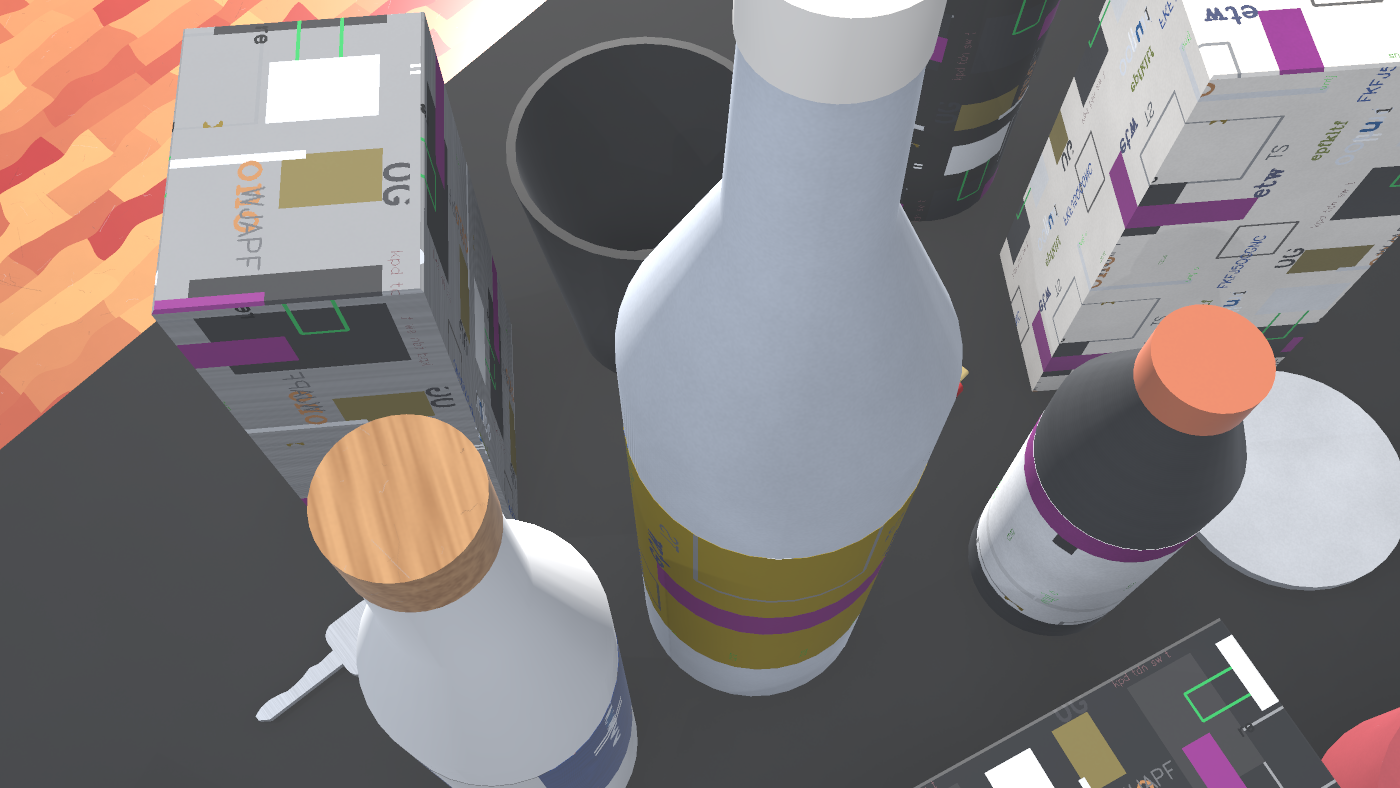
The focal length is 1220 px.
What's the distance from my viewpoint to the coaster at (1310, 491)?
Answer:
17.6in
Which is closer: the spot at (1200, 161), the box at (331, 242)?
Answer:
The box at (331, 242)
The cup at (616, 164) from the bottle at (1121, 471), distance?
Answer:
8.5in
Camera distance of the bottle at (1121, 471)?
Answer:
12.6in
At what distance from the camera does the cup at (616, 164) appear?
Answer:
17.6in
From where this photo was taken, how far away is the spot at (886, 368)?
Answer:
9.2in
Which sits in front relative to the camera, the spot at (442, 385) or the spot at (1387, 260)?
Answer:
The spot at (442, 385)
